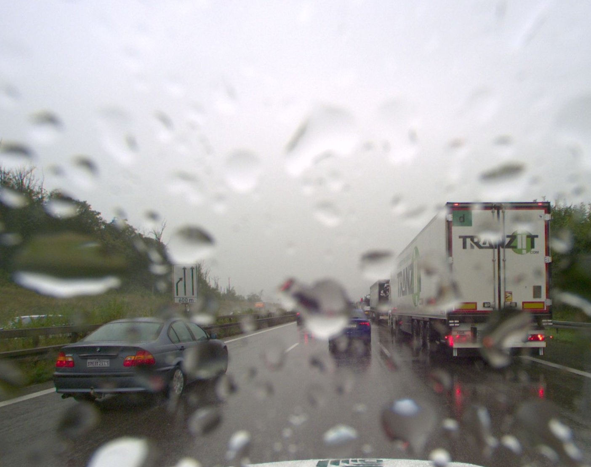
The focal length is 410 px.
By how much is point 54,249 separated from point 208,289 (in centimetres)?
7783

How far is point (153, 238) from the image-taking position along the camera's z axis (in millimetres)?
21304

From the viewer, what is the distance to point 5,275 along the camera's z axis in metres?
71.2

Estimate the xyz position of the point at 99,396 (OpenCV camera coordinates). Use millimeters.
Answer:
(-2722, 2285, 5809)

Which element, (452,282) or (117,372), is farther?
(452,282)

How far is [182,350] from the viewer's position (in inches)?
292

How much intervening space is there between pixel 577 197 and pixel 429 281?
13.0 feet

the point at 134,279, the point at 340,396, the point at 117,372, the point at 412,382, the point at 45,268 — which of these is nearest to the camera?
the point at 117,372

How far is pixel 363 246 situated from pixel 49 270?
6371 centimetres

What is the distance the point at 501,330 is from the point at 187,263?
16.2m

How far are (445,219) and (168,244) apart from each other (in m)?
15.3

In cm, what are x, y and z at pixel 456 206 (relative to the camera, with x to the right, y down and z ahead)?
(402, -63, 991)

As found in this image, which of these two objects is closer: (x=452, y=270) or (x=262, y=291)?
(x=452, y=270)

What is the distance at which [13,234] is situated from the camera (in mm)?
74810

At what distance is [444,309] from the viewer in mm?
9604

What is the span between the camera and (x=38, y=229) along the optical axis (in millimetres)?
84353

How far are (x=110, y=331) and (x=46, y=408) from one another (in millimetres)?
1247

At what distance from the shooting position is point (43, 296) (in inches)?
2154

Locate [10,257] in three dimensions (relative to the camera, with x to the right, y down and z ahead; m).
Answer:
(-47.57, 4.81, 75.95)

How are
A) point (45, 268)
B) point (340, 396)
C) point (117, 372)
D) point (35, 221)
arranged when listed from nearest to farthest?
point (117, 372), point (340, 396), point (45, 268), point (35, 221)

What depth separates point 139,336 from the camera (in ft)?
20.0

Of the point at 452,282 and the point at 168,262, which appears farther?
the point at 168,262

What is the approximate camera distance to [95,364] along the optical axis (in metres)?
5.94
